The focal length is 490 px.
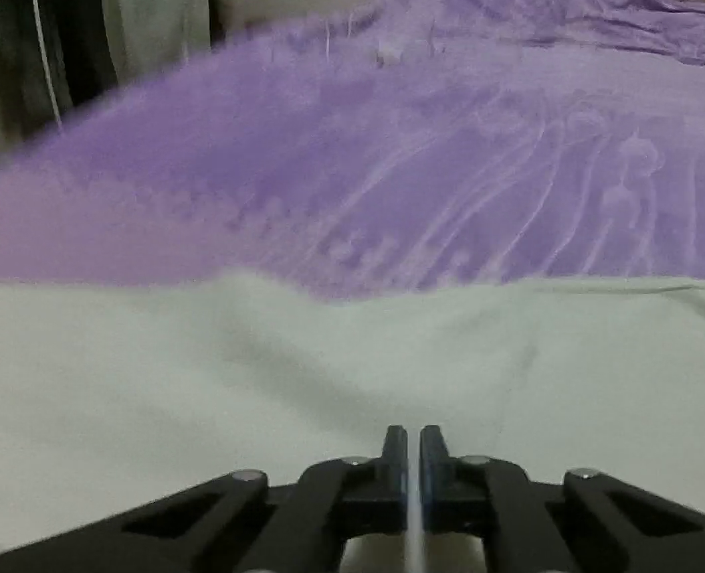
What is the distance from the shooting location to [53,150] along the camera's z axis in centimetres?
50.0

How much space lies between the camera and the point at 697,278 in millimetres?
245

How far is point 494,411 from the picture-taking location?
0.563 feet

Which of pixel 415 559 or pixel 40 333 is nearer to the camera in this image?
pixel 415 559

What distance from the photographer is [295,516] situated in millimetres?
73

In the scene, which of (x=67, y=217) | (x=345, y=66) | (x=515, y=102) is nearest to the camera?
(x=67, y=217)

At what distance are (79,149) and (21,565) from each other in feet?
1.761

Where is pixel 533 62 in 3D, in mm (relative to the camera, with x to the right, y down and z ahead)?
(295, -386, 744)

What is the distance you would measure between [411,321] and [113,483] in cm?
14.0

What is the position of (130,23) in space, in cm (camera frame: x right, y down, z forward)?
(-69.5, -81.1, 126.4)

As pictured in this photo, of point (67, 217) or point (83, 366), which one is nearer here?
point (83, 366)

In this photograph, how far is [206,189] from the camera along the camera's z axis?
35.2cm

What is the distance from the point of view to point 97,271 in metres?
0.270

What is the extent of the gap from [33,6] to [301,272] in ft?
6.052

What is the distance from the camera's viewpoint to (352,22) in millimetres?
1039

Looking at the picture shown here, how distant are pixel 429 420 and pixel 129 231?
23.8cm

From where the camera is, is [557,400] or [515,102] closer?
[557,400]

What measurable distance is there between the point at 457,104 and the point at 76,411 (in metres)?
0.473

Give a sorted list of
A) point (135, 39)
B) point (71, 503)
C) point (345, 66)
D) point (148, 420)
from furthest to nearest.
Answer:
point (135, 39)
point (345, 66)
point (148, 420)
point (71, 503)

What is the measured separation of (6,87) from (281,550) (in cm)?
206.0

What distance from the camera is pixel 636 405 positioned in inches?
6.59

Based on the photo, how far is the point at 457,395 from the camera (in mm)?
179

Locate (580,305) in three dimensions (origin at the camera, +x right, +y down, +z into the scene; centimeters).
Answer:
(10.9, 0.8, 22.1)
